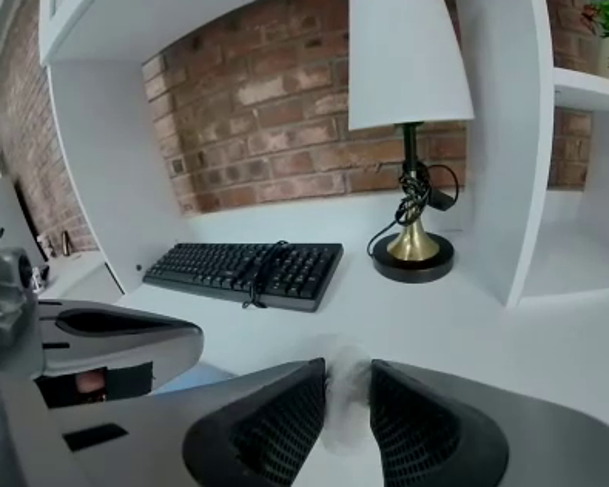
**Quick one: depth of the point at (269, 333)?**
11.1 in

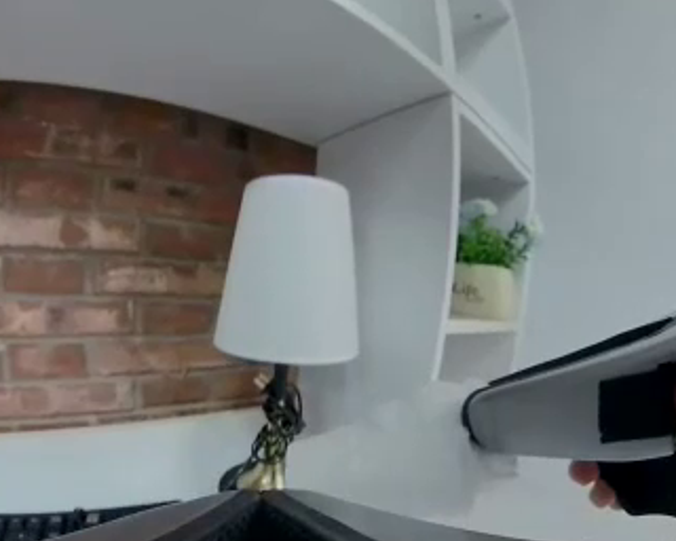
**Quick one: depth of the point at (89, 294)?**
13.3 in

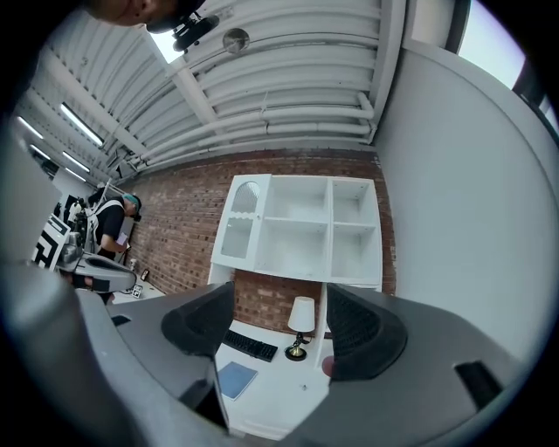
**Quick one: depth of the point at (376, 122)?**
35.8 in

